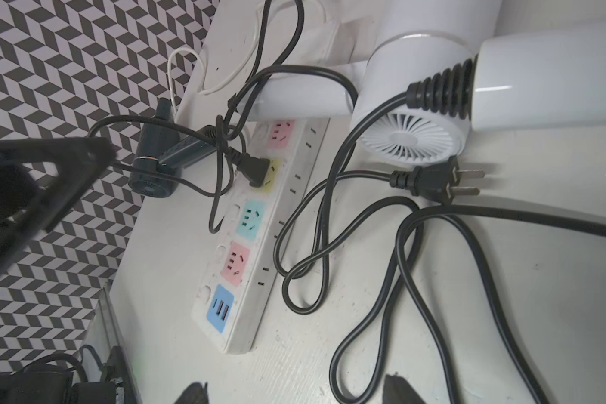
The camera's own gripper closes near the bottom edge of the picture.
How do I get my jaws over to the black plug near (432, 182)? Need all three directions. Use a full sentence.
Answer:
To touch the black plug near (432, 182), the robot must shift its gripper 90mm right, 33mm up and 102mm forward.
